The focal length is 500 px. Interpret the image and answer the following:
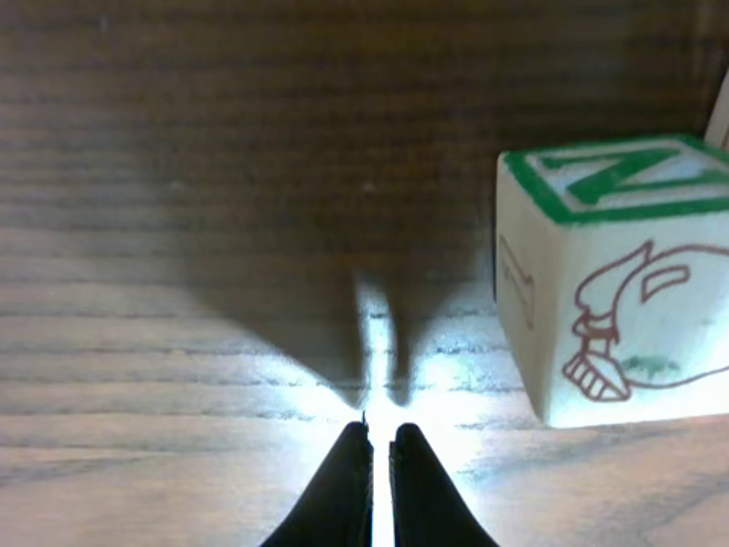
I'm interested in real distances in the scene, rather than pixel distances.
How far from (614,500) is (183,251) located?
0.387 ft

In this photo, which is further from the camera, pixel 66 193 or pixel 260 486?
pixel 260 486

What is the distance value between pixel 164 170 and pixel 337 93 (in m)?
0.030

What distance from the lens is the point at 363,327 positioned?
0.307 feet

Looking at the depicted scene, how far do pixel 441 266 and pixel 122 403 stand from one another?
0.072 m

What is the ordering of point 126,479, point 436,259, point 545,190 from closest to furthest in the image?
point 545,190
point 436,259
point 126,479

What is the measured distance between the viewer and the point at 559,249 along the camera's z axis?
5.5 cm

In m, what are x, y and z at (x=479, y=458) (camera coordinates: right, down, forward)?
(0.026, 0.042, 0.111)

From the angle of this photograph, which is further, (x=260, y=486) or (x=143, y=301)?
(x=260, y=486)

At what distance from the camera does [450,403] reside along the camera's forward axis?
0.103 m

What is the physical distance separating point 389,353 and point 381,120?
0.045m

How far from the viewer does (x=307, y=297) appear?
0.297 ft

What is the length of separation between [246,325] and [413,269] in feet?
0.109

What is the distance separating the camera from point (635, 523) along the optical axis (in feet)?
0.415

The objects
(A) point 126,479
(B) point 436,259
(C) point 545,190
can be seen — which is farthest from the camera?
(A) point 126,479

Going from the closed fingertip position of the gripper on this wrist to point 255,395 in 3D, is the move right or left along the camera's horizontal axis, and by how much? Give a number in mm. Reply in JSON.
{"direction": "left", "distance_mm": 24}

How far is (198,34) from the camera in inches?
2.74

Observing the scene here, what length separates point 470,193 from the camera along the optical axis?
0.264 ft

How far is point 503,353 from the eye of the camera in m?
0.097

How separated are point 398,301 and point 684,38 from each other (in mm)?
60

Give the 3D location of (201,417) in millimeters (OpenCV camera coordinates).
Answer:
(-35, 30, 105)

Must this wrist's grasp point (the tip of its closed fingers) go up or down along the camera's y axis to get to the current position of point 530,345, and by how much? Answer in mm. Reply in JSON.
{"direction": "up", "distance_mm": 24}

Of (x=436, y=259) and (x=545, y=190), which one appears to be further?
(x=436, y=259)

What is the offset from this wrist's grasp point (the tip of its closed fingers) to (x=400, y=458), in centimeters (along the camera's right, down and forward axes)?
(0.3, -0.5, -1.8)

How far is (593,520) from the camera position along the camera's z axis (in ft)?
0.412

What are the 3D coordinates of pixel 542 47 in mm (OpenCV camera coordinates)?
(26, -32, 70)

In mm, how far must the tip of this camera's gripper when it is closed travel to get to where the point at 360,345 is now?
20
